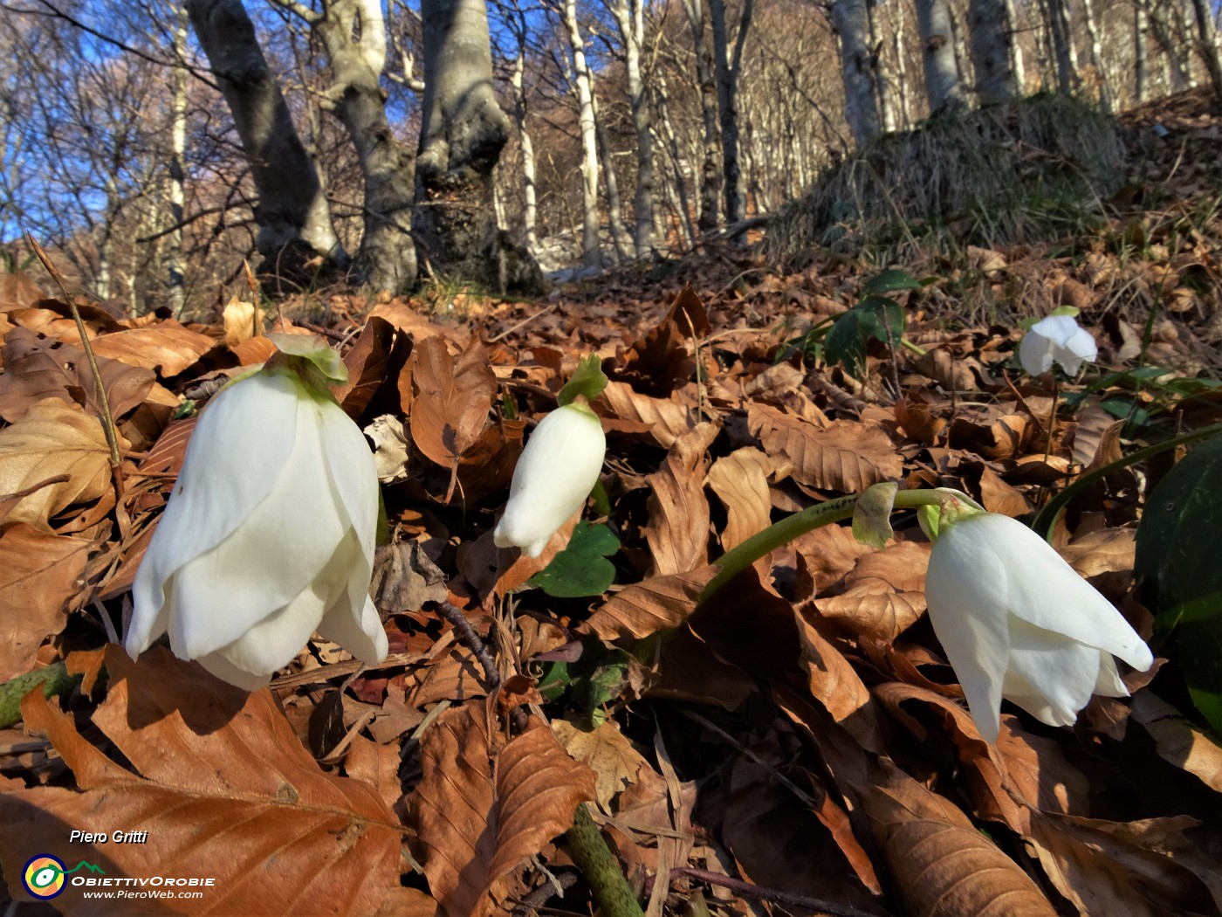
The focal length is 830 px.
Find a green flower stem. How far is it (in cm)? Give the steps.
Pixel: (802, 527)
Edge pixels: (696, 601), (943, 492)
Span in the image = sqrt((943 - 696)**2 + (601 - 492)**2) = 270 px
Actual span ~ 5.4 cm
Distance = focal length * actual span / span in the image = 830 * 5.4 / 270 = 16.6 cm
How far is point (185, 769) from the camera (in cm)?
14.2
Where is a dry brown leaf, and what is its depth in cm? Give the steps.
Pixel: (827, 449)
Edge pixels: (747, 424), (902, 472)
Span in the image = sqrt((902 - 747)**2 + (472 - 424)**2) = 162 px
Actual span ~ 4.9 cm
Distance = focal length * actual span / span in the image = 830 * 4.9 / 162 = 25.1 cm
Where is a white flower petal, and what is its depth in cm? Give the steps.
Pixel: (971, 623)
Edge pixels: (952, 527), (993, 740)
Span in the image = sqrt((993 - 952)**2 + (740 - 527)**2) = 217 px
Actual span ~ 3.9 cm
Distance = focal length * actual span / span in the image = 830 * 3.9 / 217 = 14.9 cm
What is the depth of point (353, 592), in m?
0.142
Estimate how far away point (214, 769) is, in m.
0.144
